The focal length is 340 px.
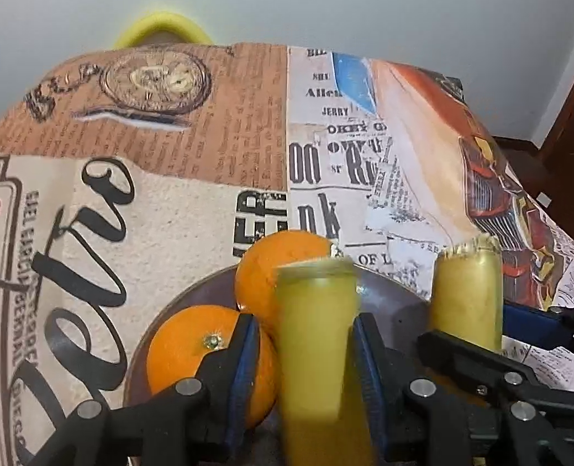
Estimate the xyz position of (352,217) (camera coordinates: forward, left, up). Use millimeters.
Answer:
(268, -52, 12)

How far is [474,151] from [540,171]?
179.3 cm

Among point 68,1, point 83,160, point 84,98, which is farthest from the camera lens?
point 68,1

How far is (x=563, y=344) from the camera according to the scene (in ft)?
0.38

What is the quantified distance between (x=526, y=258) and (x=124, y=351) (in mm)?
316

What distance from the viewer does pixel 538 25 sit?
1.09 m

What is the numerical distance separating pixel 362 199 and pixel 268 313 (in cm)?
16.6

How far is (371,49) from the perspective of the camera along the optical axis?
112.9 cm

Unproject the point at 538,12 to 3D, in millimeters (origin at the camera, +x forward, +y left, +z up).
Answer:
(1026, -1179, 1074)

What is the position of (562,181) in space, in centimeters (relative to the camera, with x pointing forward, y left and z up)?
(149.7, -160.1, 30.8)

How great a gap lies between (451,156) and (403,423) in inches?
12.78

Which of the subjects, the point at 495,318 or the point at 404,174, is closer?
the point at 495,318

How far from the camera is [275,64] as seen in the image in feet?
1.33

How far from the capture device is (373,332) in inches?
4.05

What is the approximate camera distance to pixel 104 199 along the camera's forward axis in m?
0.23

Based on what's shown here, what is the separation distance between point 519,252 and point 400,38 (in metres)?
1.17

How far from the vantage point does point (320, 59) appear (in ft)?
1.38

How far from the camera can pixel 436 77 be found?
0.45 meters

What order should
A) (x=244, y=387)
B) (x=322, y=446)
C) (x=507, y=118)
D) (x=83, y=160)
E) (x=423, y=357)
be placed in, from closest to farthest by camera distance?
1. (x=244, y=387)
2. (x=322, y=446)
3. (x=423, y=357)
4. (x=83, y=160)
5. (x=507, y=118)

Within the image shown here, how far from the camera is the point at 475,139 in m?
0.38

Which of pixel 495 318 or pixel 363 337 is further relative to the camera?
pixel 495 318

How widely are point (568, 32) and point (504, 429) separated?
2127 millimetres

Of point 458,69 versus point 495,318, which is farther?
point 458,69
